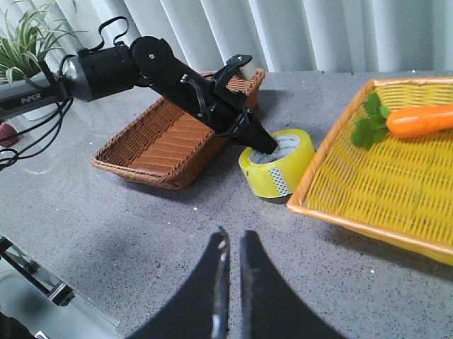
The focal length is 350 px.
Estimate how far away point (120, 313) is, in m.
0.455
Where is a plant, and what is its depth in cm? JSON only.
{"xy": [25, 36], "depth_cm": 121.0}
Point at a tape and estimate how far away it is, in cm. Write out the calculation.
Position in the image: (277, 161)
Edges: (247, 180), (314, 147)
Size in pixels = sqrt((314 - 247)^2 + (180 - 147)^2) = 75 px
Physical size ≈ 10.6 cm
Depth = focal length * physical size / size in pixels = 350 * 10.6 / 75 = 49.5 cm
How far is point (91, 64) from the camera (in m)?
0.416
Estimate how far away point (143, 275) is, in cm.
49.3
